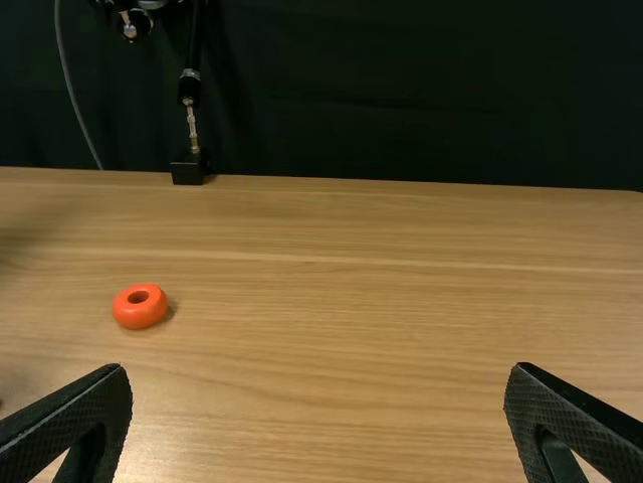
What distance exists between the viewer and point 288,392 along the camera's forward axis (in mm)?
273

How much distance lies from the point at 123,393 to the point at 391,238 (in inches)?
15.38

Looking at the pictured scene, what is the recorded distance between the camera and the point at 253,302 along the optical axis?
35.7cm

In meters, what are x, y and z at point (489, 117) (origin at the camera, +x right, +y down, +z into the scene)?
(0.288, -0.208, 0.640)

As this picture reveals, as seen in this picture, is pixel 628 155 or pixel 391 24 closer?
pixel 391 24

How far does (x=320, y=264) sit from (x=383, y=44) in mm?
398

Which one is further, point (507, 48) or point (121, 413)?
point (507, 48)

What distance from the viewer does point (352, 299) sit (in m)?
0.362

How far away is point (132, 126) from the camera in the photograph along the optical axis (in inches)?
27.51

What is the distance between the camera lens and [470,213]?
1.702 feet

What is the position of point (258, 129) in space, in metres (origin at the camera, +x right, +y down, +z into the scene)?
(-0.100, -0.203, 0.694)

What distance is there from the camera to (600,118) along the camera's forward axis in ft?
2.036

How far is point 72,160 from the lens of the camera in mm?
742

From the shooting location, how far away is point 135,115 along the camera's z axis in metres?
0.687

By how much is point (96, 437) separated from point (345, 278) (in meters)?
0.316

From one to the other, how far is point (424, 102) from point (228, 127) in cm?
34.1

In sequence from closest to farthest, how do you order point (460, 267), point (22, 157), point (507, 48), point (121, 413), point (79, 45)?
1. point (121, 413)
2. point (460, 267)
3. point (507, 48)
4. point (79, 45)
5. point (22, 157)

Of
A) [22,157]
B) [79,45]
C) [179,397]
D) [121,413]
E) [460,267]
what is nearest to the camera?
[121,413]

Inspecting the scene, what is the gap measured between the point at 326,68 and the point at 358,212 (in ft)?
0.900

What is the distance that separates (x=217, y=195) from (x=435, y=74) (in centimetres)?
39.1

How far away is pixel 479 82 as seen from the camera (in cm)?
61.5

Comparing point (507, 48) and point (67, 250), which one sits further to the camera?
point (507, 48)

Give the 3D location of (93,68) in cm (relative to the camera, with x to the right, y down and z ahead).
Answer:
(-37.4, -29.5, 65.2)
